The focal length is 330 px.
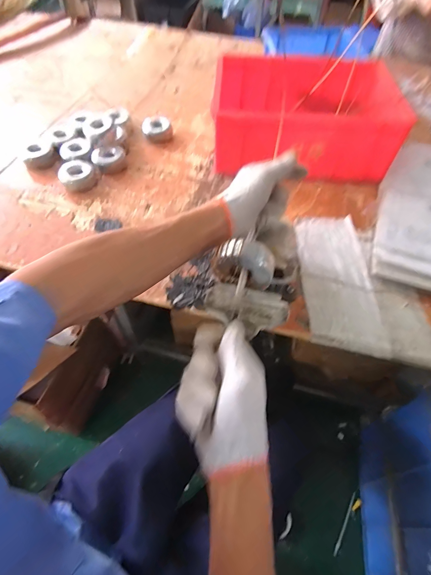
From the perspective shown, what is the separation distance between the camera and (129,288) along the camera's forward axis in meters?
0.375

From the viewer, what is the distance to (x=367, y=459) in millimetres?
1034

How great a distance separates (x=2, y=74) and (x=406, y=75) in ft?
4.247

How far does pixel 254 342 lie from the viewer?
3.943ft

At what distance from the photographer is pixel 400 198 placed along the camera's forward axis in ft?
2.156

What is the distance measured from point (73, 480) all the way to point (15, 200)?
558 millimetres

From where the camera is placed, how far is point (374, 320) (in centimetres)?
53.5

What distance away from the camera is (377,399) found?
1096mm

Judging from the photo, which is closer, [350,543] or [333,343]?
[333,343]

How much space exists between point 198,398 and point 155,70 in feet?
3.602

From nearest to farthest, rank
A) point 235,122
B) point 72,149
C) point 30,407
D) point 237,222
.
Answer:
point 237,222 → point 235,122 → point 72,149 → point 30,407

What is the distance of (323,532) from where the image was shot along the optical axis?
983 mm

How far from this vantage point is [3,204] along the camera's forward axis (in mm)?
690

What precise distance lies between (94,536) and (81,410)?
655mm

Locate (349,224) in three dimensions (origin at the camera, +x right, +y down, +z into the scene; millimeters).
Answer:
(272, -128, 666)

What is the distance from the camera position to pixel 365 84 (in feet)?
2.549

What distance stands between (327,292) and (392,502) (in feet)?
2.155

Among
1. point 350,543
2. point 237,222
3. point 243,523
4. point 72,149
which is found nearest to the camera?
point 243,523

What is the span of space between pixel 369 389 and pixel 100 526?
94.3 cm

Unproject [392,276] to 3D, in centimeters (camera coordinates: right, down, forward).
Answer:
(30.9, -1.9, 57.2)

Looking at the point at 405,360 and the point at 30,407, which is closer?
the point at 405,360

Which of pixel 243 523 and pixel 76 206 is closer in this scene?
pixel 243 523

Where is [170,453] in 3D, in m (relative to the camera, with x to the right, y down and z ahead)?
(-0.073, 0.272, 0.537)
